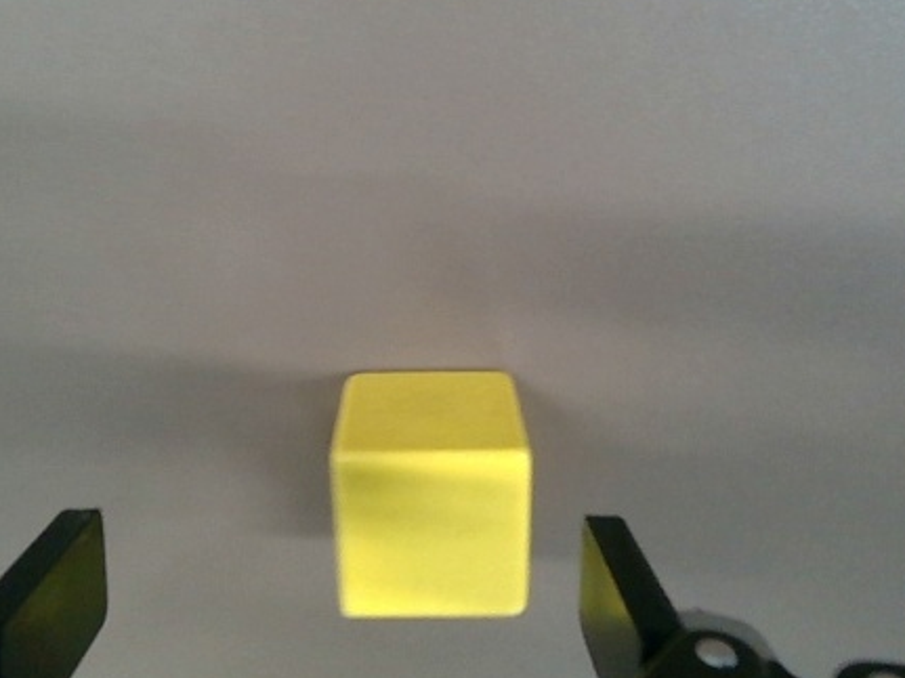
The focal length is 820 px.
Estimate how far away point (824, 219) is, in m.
0.238
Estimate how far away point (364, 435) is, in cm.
21.8
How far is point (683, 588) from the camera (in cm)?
27.3
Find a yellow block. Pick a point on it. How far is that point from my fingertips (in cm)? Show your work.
Where the fingertips would meet: pixel (350, 536), depth ≈ 16.4 cm
Yellow block: pixel (429, 458), depth ≈ 21.1 cm
Forward = object depth − fingertip depth = 21.1 − 16.4 = 4.7 cm
Right of the fingertips ≈ 1.7 cm
Down from the fingertips ≈ -0.3 cm
Distance = √(forward² + right² + down²) = √(4.7² + 1.7² + (-0.3)²) = 5.0 cm
